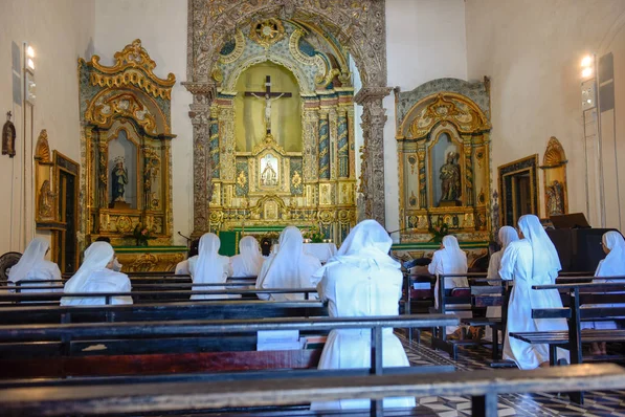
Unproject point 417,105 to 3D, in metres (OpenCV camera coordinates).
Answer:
(2.60, -2.56, 14.75)

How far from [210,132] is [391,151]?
6.48m

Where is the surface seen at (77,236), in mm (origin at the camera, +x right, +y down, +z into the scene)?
(-5144, 609, 13020)

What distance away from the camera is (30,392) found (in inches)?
64.5

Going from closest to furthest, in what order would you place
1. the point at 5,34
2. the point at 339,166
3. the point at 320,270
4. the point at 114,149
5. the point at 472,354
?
1. the point at 320,270
2. the point at 472,354
3. the point at 5,34
4. the point at 114,149
5. the point at 339,166

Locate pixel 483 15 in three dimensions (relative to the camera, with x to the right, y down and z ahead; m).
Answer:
(4.23, -4.79, 14.71)

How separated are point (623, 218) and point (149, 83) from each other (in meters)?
10.3

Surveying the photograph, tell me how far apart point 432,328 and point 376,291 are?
5325 mm

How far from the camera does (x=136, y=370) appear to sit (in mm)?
3550

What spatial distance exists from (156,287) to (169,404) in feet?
18.5

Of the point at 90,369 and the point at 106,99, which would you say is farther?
the point at 106,99

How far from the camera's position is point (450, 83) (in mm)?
14599

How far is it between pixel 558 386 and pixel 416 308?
32.3ft

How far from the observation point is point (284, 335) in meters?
4.04

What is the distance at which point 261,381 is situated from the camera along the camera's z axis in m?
1.83

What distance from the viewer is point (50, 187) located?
11114 millimetres

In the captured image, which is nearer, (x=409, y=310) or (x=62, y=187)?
(x=409, y=310)

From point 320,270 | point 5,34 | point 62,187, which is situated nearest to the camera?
point 320,270

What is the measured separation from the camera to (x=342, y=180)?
18609mm

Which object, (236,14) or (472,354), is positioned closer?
(472,354)

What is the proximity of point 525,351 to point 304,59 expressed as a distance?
14530 mm

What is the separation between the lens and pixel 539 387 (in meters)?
1.81

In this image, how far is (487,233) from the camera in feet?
47.7
